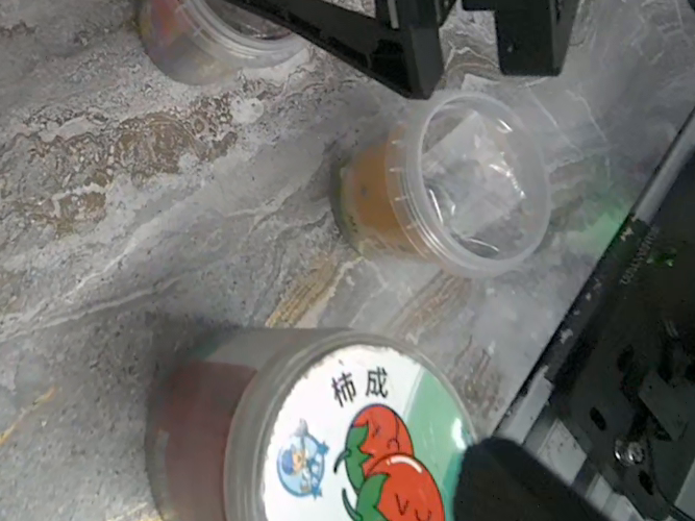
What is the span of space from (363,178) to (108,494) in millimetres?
155

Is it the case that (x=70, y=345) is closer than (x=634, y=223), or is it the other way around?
(x=70, y=345)

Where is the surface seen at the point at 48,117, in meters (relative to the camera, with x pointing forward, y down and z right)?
(0.265, -0.052, -0.120)

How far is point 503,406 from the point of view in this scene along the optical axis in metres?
0.383

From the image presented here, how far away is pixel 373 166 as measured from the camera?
308mm

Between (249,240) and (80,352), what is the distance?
0.086 meters

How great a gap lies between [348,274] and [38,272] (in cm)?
14.3

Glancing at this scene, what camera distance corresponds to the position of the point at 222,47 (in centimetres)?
25.6

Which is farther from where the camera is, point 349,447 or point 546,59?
point 349,447

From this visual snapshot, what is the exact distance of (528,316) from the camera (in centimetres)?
39.8

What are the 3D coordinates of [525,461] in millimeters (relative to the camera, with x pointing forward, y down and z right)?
(107, 22, 20)

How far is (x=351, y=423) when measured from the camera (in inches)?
9.17

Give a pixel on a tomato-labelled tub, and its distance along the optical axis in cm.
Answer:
(358, 500), 23.2 cm

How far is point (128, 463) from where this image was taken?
278 millimetres

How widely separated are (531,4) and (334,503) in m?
0.141

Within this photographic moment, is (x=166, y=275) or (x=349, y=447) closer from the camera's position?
(x=349, y=447)

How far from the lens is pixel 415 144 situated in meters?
0.285

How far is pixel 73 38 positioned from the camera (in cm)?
27.3
